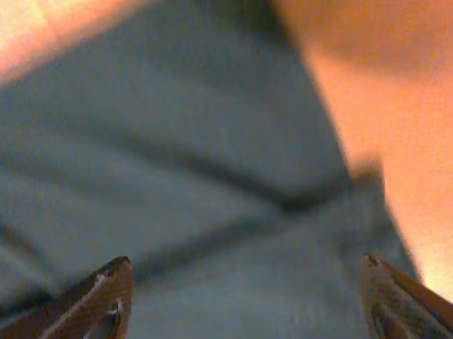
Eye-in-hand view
Estimate the distance from the fingertips to the navy garment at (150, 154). Report lengths in inches. 6 inches
